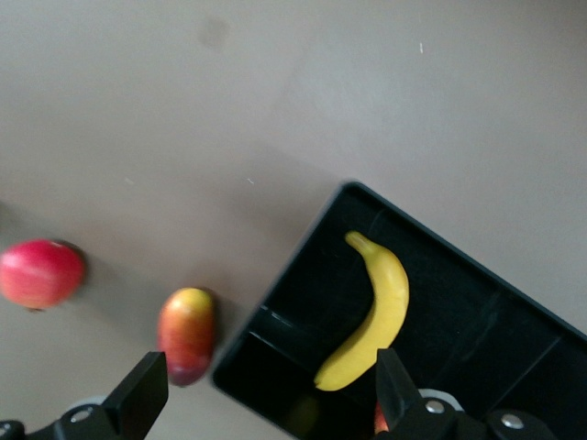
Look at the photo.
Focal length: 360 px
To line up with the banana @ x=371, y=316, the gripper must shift right.
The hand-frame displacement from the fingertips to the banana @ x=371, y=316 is 93 millimetres to the right, 61 millimetres down and 227 millimetres forward.
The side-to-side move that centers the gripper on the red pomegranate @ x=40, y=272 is 272 millimetres to the left.
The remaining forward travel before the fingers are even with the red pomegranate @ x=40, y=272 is 224 millimetres.
